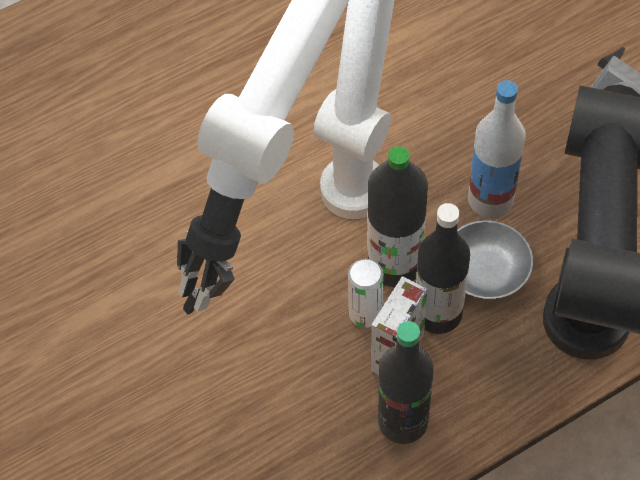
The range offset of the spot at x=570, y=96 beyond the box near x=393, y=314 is 38 centimetres.
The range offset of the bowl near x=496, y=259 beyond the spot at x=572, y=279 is 44 centimetres.
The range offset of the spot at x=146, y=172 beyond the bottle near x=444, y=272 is 33 centimetres.
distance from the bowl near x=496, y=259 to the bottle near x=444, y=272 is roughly 25 centimetres
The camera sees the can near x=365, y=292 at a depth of 199 centimetres.
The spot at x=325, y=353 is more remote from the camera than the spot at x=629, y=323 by 36 centimetres.
